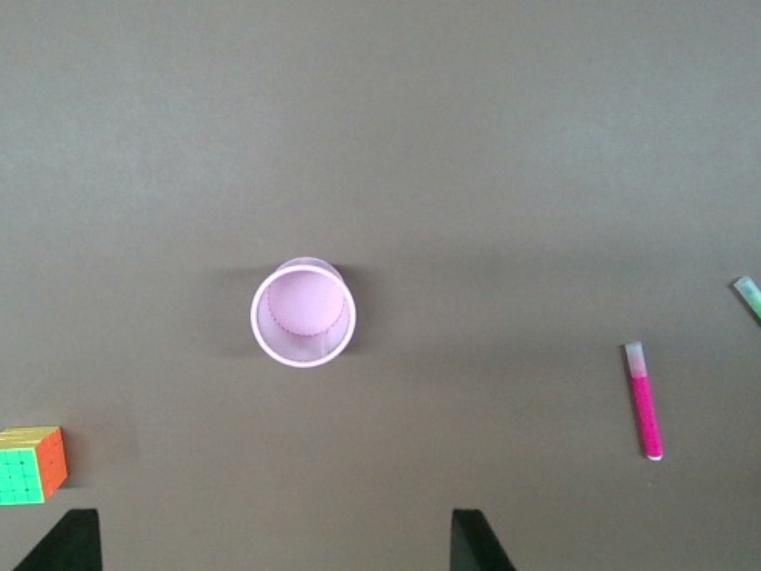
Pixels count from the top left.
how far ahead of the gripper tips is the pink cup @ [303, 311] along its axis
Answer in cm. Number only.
44.1
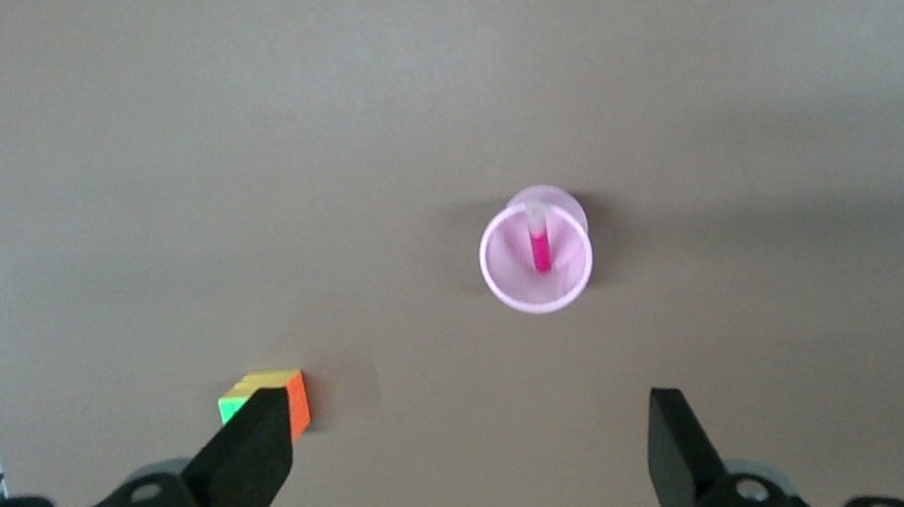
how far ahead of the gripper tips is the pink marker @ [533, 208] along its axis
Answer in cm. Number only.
31.4
